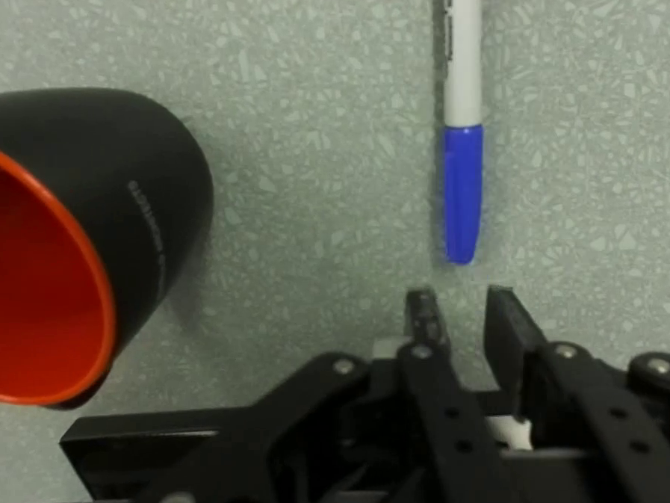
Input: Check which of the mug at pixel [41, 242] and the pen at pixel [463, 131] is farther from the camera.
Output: The mug.
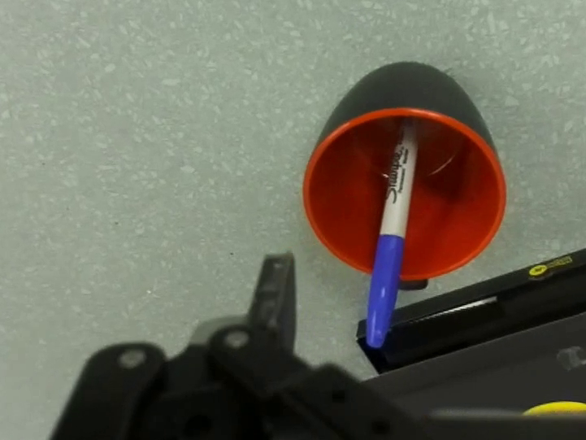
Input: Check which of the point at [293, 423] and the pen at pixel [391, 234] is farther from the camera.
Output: The pen at pixel [391, 234].
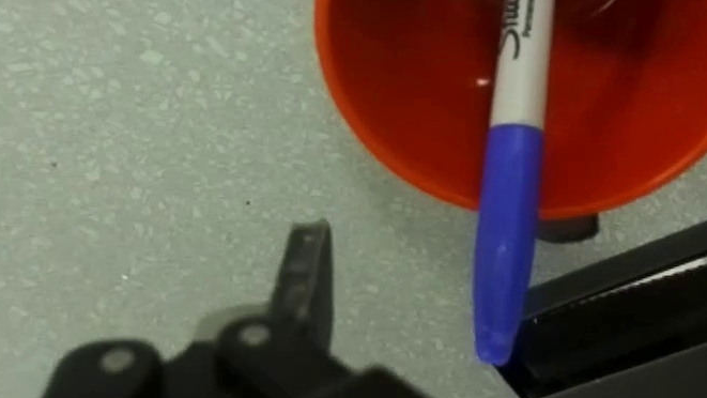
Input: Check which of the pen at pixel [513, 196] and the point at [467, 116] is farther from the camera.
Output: The point at [467, 116].
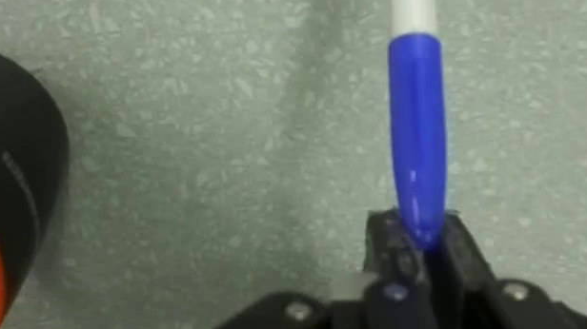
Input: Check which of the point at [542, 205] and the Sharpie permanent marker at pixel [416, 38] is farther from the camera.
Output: The point at [542, 205].
